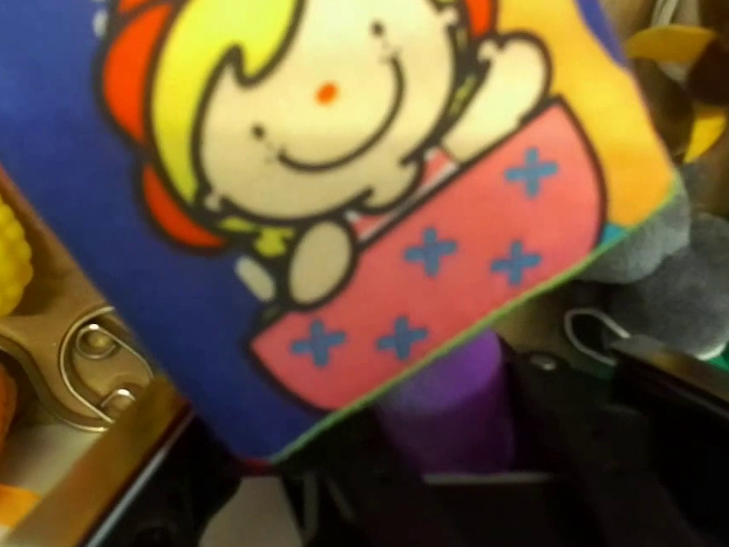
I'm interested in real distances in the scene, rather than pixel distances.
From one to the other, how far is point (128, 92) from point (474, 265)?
5.2cm

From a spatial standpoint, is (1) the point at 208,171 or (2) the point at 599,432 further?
(2) the point at 599,432

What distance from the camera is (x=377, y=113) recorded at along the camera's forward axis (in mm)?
81

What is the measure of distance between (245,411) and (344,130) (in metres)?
0.044

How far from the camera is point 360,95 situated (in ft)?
0.261

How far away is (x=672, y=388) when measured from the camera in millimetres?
119

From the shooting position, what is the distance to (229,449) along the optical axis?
9.6 cm

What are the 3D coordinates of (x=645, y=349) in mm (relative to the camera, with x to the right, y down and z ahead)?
(57, 16, 132)

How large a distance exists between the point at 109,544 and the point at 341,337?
0.042 meters

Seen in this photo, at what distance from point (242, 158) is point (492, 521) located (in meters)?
0.062

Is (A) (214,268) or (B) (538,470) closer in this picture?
(A) (214,268)

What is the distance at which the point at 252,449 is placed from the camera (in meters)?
0.094

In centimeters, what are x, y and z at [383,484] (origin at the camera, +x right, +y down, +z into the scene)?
(0.3, 3.0, 8.9)

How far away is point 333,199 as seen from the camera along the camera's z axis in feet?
0.275

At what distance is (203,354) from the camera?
3.50 inches

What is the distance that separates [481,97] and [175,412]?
0.074 meters

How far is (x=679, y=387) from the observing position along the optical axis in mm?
119

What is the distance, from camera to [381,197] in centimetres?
8.5

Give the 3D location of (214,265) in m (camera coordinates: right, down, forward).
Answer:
(-0.021, -0.001, 0.085)

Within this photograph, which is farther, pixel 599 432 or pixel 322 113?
pixel 599 432
